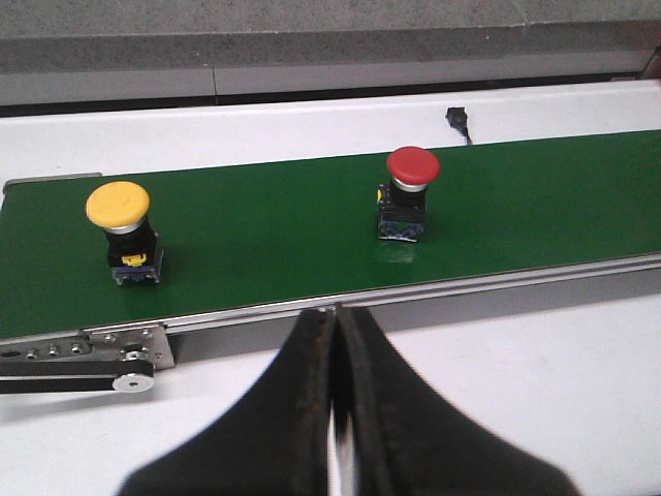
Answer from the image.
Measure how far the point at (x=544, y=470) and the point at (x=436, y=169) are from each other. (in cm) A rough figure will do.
About 33 centimetres.

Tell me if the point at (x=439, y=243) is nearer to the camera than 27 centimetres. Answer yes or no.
No.

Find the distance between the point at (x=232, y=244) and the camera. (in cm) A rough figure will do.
About 40 centimetres.

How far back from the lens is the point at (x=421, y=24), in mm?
About 582 millimetres.

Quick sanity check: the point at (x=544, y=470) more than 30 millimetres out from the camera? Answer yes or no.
Yes.

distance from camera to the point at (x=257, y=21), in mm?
About 563 millimetres.

